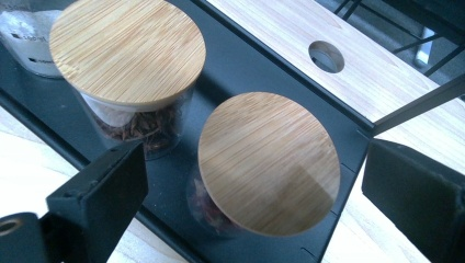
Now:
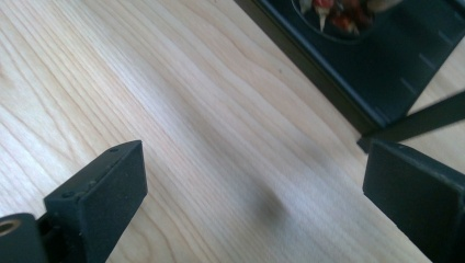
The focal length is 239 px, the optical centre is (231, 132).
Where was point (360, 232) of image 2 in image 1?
out of view
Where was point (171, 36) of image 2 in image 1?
out of view
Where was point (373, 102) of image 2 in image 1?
out of view
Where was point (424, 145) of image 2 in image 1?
out of view
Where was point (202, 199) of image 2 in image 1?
out of view
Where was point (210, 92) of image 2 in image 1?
out of view
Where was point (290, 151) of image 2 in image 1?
out of view
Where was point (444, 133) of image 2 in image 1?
out of view
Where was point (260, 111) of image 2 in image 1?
out of view
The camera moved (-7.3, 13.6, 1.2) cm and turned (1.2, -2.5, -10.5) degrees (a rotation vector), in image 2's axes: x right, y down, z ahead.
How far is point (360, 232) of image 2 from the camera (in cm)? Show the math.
Same point in image 1: out of view, so can't triangulate
Estimated depth: about 12.7 cm
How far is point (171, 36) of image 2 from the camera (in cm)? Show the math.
Same point in image 1: out of view, so can't triangulate
Estimated depth: about 13.7 cm
